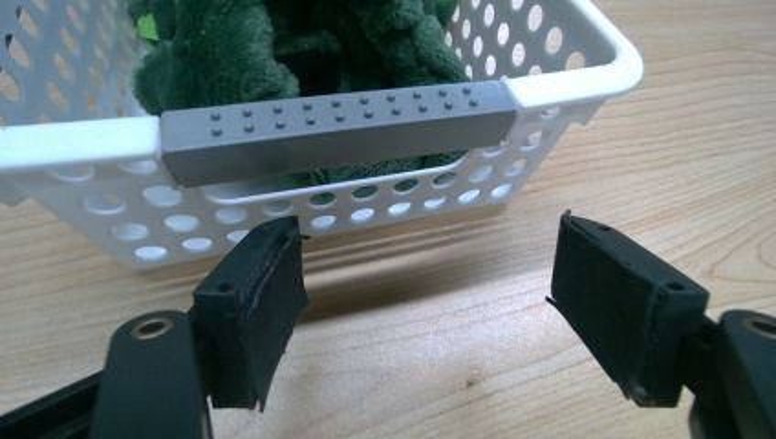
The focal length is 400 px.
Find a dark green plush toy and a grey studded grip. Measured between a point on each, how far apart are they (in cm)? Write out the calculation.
Dark green plush toy: pixel (244, 50), depth ≈ 10.3 cm
Grey studded grip: pixel (279, 138), depth ≈ 8.4 cm
Offset in the image plane ≈ 3.1 cm
Depth offset = 10.3 - 8.4 = 1.9 cm
Total distance = √(offset in the image plane² + depth offset²) = √(3.1² + 1.9²) = 3.6 cm
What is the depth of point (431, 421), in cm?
12.5
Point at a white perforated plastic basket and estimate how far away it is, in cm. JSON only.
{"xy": [81, 161], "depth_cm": 7.8}
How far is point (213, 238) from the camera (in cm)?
11.8
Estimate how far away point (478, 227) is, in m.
0.167
